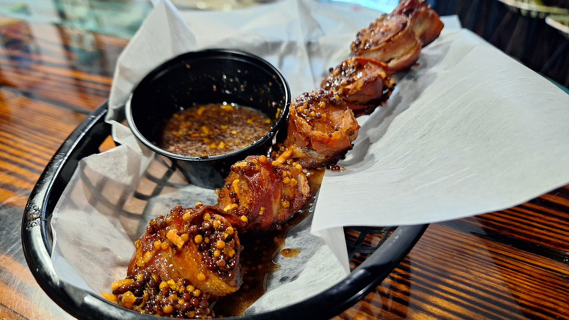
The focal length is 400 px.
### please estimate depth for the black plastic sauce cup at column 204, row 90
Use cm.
19.6 cm

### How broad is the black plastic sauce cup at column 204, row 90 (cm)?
7.5 cm

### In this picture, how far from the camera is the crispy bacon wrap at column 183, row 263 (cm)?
11.4 cm

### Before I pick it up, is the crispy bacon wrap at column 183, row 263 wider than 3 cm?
yes

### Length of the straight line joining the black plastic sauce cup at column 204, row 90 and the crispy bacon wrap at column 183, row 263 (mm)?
103 mm

